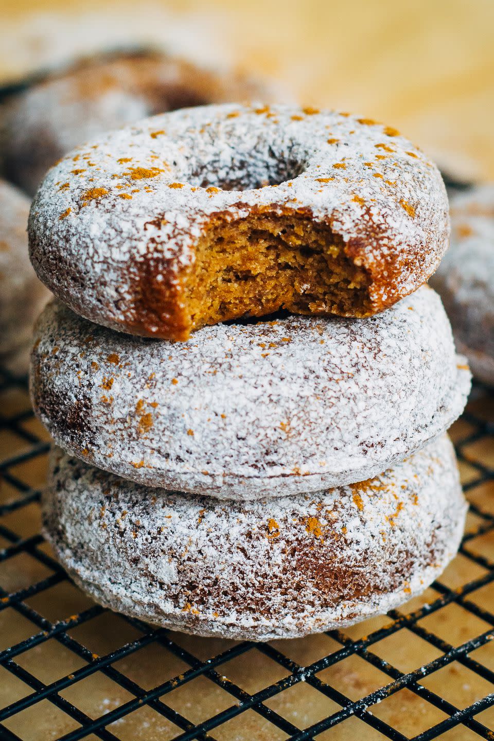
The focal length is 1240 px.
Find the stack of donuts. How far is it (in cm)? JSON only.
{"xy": [247, 370], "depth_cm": 22.4}
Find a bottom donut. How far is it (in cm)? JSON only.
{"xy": [256, 548], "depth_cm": 23.4}
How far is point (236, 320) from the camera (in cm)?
24.1
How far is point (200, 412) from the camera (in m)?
0.222
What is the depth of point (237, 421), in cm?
22.1
